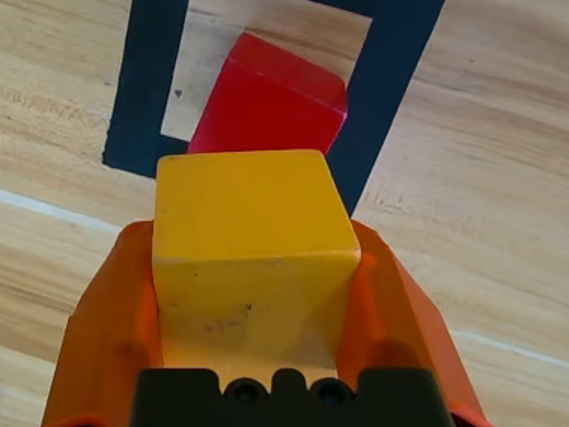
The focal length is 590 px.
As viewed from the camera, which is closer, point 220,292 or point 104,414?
point 104,414

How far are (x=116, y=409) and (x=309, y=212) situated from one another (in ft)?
0.189

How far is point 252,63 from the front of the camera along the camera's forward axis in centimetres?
17.6

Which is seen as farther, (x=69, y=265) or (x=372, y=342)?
(x=69, y=265)

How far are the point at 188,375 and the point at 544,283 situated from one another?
7.95 inches

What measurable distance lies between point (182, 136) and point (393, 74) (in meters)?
0.081

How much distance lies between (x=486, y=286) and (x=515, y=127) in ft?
0.224

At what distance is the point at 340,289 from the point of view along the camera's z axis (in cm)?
12.5

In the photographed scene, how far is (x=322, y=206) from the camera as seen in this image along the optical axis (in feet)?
0.425

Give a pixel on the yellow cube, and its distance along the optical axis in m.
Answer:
(256, 233), 0.123 m

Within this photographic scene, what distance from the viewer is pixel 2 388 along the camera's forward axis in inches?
11.80

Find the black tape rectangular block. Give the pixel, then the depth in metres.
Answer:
[164, 32], 0.207 metres

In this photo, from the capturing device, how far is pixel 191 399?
7.7 centimetres

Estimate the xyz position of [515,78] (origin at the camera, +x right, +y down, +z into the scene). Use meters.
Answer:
(0.078, -0.046, 0.209)

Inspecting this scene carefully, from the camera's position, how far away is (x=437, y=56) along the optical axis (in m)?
0.207

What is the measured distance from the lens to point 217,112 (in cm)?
17.7

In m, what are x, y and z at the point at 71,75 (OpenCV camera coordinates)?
(-0.081, -0.053, 0.217)

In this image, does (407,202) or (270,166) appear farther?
(407,202)

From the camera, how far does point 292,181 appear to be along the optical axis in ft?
0.446

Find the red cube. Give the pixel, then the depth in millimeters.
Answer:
(268, 104), 175 millimeters
